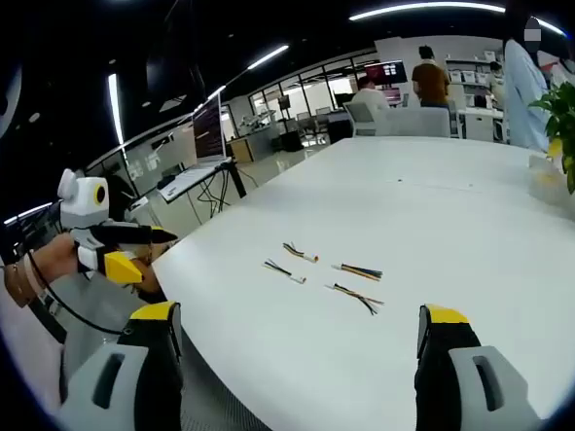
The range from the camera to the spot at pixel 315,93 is 468 centimeters.
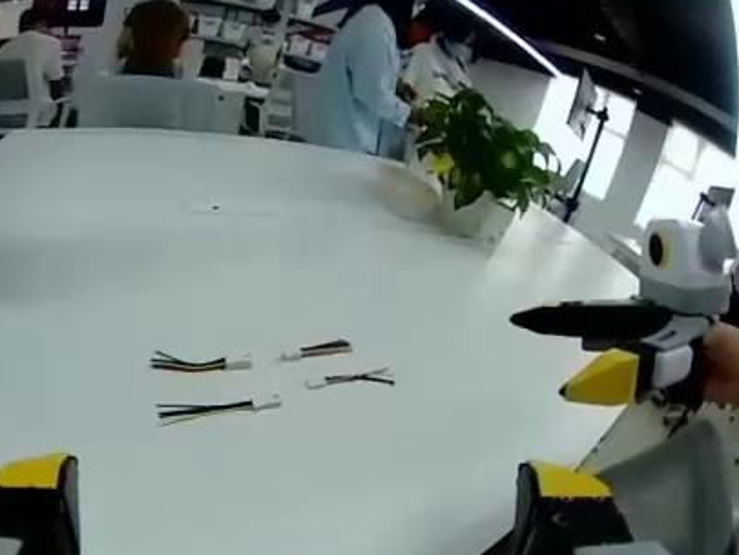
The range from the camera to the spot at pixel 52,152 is 58 centimeters.
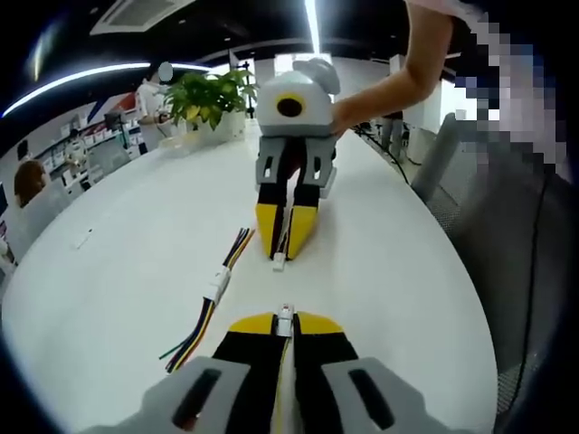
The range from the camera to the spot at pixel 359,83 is 366 centimeters.
